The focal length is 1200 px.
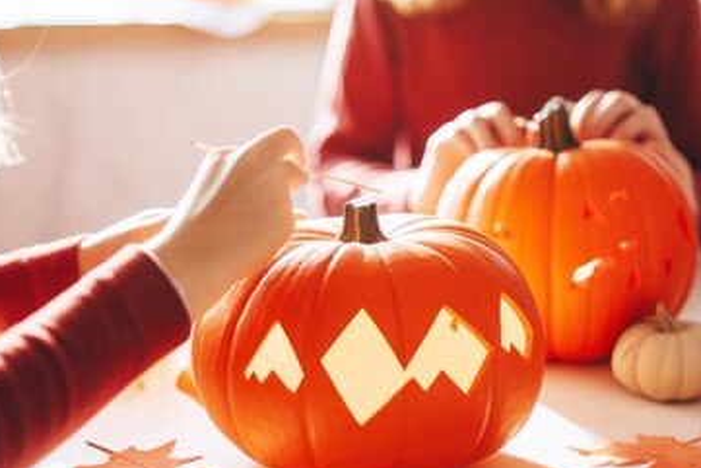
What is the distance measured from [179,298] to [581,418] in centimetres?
36

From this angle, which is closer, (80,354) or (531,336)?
(80,354)

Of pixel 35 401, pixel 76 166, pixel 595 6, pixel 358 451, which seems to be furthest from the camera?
pixel 76 166

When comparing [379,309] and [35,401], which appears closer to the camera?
[35,401]

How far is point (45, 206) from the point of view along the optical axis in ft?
7.15

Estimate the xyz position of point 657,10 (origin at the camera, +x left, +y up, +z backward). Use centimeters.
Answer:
(-43, 32, -168)

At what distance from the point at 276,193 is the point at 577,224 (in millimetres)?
335

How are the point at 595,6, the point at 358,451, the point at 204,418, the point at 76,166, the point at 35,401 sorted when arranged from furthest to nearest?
the point at 76,166
the point at 595,6
the point at 204,418
the point at 358,451
the point at 35,401

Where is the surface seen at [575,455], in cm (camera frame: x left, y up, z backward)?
(-16, -15, -84)

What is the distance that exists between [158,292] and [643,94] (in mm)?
1183

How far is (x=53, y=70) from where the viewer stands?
2.11 m

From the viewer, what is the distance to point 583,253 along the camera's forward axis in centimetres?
101

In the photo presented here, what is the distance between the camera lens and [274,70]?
233 cm

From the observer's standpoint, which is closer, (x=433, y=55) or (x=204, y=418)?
(x=204, y=418)

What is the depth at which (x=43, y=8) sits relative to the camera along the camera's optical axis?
2213 mm

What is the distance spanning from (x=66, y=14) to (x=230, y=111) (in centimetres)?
35

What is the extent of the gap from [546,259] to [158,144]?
134 centimetres

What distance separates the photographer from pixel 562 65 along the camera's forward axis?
1.67 metres

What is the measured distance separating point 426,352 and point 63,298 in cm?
24

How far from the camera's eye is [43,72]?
2.10 m

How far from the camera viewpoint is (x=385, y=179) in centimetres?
143

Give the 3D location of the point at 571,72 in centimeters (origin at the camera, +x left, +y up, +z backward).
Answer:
(-31, 23, -166)

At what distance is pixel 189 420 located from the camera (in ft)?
3.02
